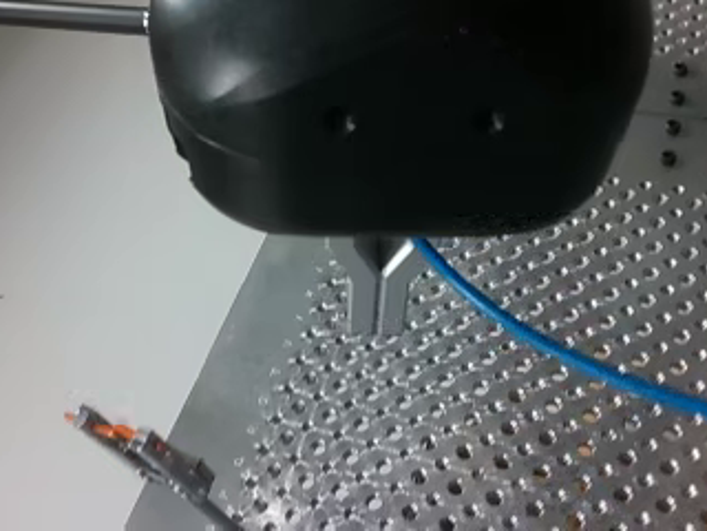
Range to the clip at pixel (140, 443), in millimetres? Just the number. -> 223
Camera distance of the spot at (690, 319), in millimetres? Just the number. -> 394
What's the range from the camera to the spot at (113, 507), in millimetres? Just the number. -> 383
